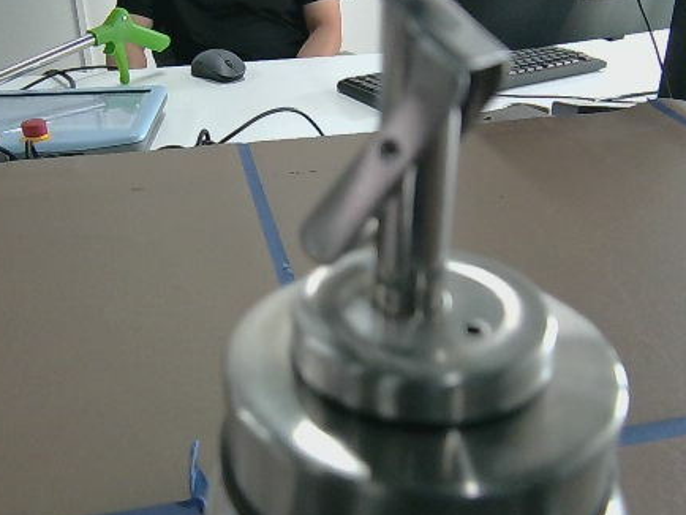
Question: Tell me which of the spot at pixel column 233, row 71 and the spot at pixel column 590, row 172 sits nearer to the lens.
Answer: the spot at pixel column 590, row 172

